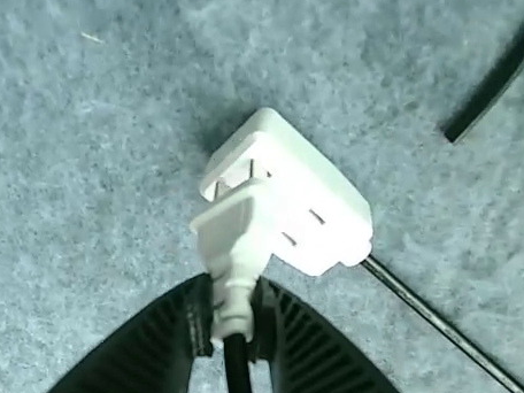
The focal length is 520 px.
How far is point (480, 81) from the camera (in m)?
0.147
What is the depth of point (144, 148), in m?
0.171
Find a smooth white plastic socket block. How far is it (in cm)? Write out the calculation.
Location: (323, 218)
Edge pixels: (226, 141), (358, 262)
Size in pixels = √((358 − 226)² + (262 − 141)²) = 179 px
Physical size ≈ 5.6 cm
Depth = focal length × physical size / size in pixels = 520 × 5.6 / 179 = 16.3 cm
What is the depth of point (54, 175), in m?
0.179
